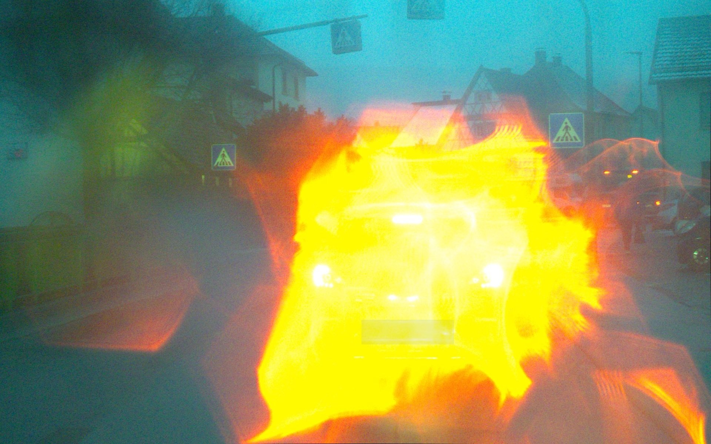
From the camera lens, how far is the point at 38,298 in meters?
16.7

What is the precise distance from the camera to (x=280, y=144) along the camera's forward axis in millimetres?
36498

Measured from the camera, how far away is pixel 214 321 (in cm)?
3663

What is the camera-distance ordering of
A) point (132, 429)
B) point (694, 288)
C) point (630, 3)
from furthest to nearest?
point (630, 3) > point (694, 288) > point (132, 429)

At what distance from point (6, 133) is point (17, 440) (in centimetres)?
3448

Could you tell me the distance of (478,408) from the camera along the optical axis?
9217 millimetres

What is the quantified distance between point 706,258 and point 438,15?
27.7ft

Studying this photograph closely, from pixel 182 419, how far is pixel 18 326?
6473 millimetres

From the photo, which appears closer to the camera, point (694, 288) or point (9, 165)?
point (694, 288)

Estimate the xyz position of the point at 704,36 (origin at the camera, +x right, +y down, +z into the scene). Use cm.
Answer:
(1475, -757, 5324)

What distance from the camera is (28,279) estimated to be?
53.0 feet

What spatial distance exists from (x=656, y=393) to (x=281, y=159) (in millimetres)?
34656

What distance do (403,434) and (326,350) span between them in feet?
2.74

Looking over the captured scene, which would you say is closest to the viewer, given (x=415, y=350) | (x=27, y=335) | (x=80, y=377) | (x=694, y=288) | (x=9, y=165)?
(x=415, y=350)

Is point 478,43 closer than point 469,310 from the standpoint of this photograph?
No

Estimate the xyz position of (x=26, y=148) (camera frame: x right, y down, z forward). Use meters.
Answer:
(-10.51, -2.19, 40.82)

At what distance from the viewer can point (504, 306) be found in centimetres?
944

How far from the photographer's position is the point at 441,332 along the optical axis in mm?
9362

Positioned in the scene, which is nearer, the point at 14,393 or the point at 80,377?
the point at 14,393

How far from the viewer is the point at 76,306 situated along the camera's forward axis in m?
17.2

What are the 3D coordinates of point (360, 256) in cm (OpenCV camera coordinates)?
(6, 29, 950)

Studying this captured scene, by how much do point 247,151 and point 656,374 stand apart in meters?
26.7

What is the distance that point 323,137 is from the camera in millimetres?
45248
